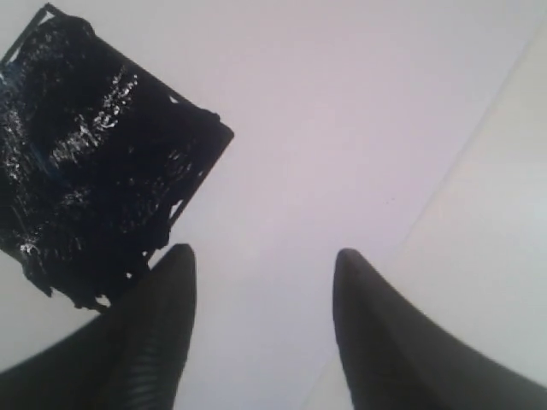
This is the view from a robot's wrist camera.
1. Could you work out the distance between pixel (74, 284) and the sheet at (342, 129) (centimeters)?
Straight line: 12.2 centimeters.
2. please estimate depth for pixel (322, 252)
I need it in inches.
It's roughly 6.8 inches from the lens.
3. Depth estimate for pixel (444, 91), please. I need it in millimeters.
I'd estimate 184 millimeters.
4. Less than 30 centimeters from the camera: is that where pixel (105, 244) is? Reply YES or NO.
YES.
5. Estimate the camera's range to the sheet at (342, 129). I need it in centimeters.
Close to 17.8 centimeters.
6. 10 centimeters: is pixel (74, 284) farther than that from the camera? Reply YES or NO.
YES.
